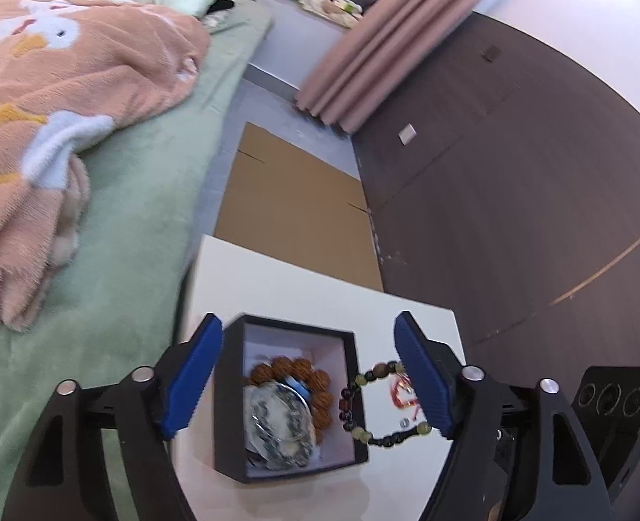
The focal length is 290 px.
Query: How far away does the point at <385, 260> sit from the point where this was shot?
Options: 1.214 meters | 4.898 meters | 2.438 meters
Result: 1.214 meters
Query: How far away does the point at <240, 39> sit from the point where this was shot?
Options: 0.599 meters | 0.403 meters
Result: 0.599 meters
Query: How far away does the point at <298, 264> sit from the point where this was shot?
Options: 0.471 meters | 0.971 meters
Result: 0.971 meters
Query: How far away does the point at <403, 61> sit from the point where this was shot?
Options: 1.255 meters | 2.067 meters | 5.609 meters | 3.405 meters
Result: 1.255 meters
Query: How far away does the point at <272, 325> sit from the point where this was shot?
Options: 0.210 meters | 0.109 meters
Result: 0.210 meters
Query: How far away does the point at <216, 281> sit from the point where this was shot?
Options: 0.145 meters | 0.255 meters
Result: 0.255 meters
